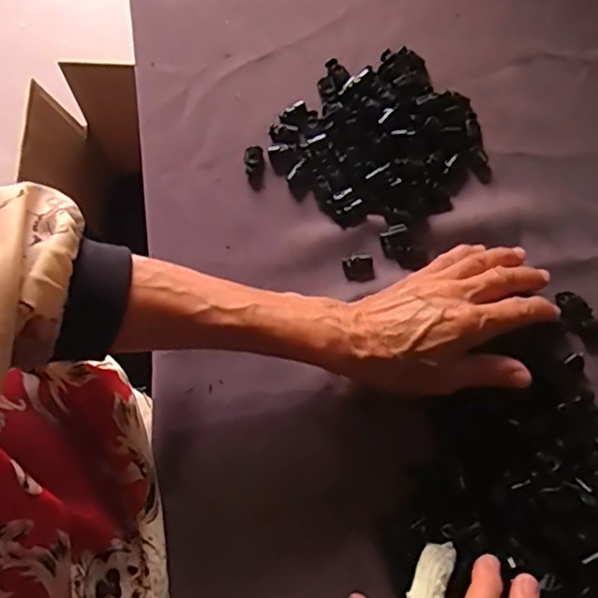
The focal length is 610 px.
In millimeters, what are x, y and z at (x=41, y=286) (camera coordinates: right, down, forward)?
(-124, -6, 292)

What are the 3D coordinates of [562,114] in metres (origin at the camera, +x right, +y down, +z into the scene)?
(0.199, -0.139, 0.458)

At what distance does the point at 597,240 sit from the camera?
431 millimetres

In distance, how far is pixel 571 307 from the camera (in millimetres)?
414

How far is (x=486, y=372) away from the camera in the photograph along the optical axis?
14.40 inches

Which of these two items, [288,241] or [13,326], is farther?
[288,241]

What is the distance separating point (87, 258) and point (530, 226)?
0.301 meters

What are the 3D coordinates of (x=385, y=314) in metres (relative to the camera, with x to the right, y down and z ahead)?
(0.052, 0.009, 0.363)

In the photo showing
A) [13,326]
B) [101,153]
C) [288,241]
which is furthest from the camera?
[101,153]

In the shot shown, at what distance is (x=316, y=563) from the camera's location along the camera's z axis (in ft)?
1.268

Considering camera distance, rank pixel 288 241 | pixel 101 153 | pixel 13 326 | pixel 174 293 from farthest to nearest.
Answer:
pixel 101 153 → pixel 288 241 → pixel 174 293 → pixel 13 326

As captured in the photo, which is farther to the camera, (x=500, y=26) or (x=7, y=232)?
(x=500, y=26)

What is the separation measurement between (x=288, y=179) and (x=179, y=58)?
126 millimetres

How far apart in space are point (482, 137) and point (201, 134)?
0.206 metres

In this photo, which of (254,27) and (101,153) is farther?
(101,153)

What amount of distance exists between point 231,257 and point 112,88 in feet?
1.364

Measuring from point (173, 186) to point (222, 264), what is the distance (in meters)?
0.070

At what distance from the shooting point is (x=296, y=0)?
476 millimetres

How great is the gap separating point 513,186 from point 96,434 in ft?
1.084

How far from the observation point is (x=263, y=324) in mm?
342

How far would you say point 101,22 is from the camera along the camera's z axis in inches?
47.55

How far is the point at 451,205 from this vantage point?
43.2 cm

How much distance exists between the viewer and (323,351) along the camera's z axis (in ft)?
1.141
